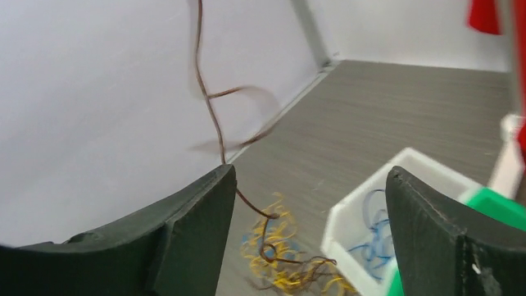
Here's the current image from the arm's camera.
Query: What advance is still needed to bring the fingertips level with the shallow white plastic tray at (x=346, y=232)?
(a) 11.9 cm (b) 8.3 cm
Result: (a)
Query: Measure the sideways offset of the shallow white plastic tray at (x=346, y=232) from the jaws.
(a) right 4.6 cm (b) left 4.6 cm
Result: (a)
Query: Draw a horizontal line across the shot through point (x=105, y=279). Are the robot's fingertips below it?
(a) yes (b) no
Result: (b)
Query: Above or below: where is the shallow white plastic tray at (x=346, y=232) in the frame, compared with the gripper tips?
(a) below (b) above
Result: (a)
